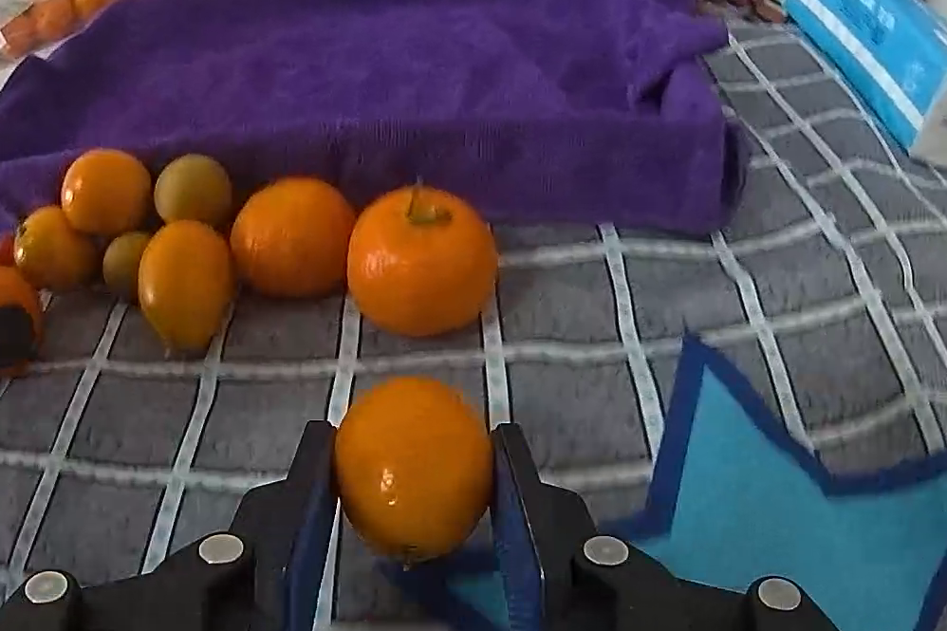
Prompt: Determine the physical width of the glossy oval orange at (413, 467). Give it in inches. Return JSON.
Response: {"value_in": 1.1}

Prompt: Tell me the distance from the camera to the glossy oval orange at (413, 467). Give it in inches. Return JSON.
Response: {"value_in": 3.9}

